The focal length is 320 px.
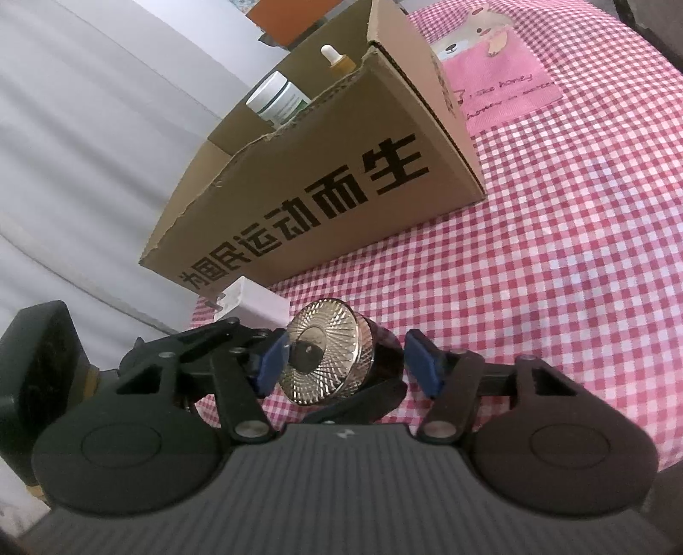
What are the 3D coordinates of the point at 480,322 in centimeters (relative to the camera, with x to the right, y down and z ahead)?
(6.5, 2.9, 14.5)

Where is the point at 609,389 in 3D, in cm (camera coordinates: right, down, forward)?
(10.3, 5.0, 8.7)

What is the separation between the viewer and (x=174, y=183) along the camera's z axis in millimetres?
1196

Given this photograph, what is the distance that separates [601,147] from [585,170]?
0.84 inches

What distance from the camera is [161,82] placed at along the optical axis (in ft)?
3.86

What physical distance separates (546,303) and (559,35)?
0.24 meters

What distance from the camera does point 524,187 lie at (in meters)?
0.16

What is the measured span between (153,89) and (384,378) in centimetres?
163.1

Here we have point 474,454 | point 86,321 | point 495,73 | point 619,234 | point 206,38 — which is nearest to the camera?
point 474,454

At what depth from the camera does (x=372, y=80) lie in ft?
0.38

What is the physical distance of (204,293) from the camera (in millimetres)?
325

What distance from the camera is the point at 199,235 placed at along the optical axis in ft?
0.74

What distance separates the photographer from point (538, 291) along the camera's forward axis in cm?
13.1

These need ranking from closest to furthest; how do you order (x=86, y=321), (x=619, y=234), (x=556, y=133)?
(x=619, y=234)
(x=556, y=133)
(x=86, y=321)

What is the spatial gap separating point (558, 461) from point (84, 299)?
1.27 metres

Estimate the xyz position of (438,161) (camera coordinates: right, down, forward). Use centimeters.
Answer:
(4.6, -5.2, 15.3)

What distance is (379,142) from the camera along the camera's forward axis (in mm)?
146

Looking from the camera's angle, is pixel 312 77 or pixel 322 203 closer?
pixel 322 203

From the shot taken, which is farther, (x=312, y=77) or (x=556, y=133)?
(x=312, y=77)

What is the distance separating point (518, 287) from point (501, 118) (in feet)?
0.43

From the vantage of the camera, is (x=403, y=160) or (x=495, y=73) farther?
(x=495, y=73)

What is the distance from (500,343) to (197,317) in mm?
380

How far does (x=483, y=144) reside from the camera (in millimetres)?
196
